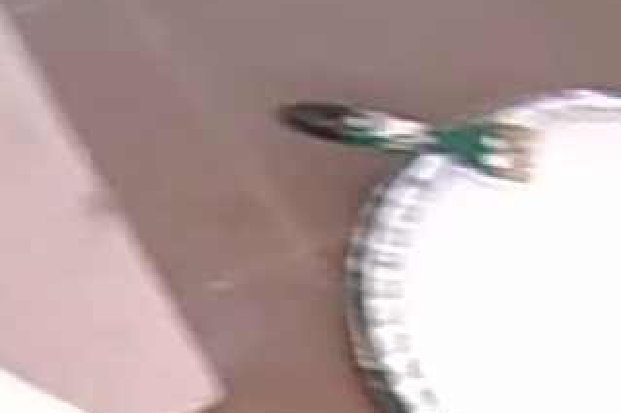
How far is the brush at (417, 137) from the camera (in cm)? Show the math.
Opposite edges: (278, 107), (531, 159)
Real size across the view ≈ 15.0 cm
Size in pixels = sqrt((531 - 278)^2 + (159 - 107)^2) = 258 px
Focal length ≈ 1460 px
Distance = focal length * real size / size in pixels = 1460 * 15.0 / 258 = 84.9 cm
